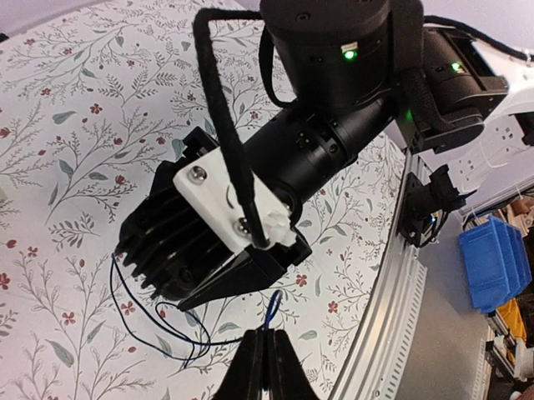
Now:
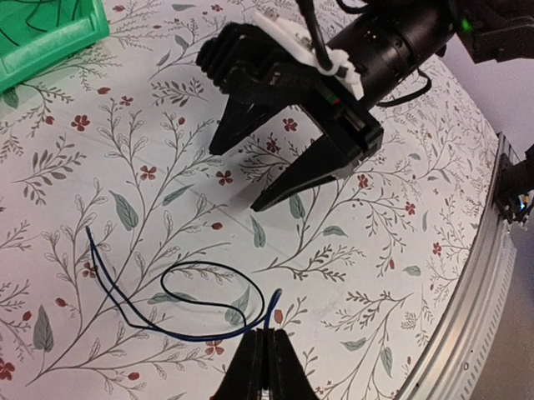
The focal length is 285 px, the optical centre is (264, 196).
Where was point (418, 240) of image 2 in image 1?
[312, 307]
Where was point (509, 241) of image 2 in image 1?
[417, 264]
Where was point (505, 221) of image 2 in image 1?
[411, 246]
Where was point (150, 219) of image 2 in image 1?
[82, 355]
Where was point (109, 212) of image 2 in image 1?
[51, 356]
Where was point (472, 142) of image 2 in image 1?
[373, 176]
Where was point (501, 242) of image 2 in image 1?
[407, 271]
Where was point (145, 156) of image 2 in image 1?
[62, 304]
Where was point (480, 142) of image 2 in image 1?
[382, 172]
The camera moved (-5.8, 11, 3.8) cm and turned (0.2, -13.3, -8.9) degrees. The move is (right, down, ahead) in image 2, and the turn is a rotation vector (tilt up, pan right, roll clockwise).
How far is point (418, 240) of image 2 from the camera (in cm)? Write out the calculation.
Match in image 1: (312, 307)
Lens distortion: too large to triangulate
Depth ~ 28.9 cm
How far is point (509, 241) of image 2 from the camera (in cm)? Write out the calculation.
Match in image 1: (417, 264)
Lens distortion: too large to triangulate
Depth ~ 38.0 cm
